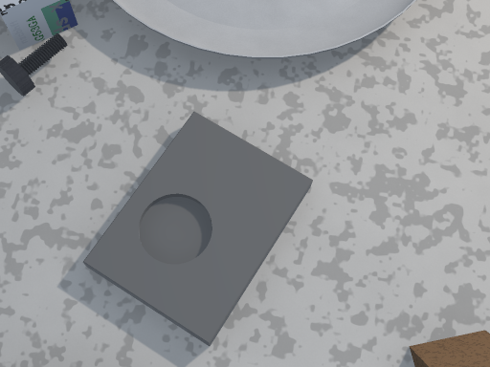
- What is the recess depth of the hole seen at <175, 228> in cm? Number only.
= 0.5
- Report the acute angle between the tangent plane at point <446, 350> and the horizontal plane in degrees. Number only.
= 61
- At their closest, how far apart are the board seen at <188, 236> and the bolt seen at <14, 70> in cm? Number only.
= 8.9
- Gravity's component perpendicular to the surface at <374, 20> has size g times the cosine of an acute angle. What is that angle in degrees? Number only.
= 26
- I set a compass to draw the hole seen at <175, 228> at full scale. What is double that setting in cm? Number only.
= 4.0
